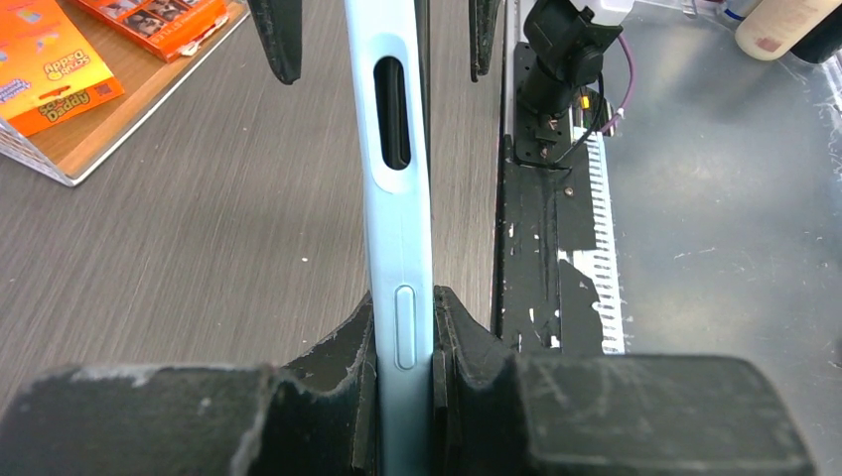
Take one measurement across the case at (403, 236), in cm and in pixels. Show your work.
Actual size ~ 1.2 cm
Edge pixels: (365, 239), (430, 235)
Size in the image = sqrt((430 - 365)**2 + (239 - 235)**2) = 65 px
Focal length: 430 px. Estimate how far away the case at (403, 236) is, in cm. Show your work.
Distance = focal length * actual size / size in the image = 430 * 1.2 / 65 = 7.9 cm
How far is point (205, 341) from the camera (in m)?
0.379
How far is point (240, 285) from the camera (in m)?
0.405
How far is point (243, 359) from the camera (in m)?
0.378
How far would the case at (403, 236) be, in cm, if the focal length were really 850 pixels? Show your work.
Distance = focal length * actual size / size in the image = 850 * 1.2 / 65 = 15.7 cm
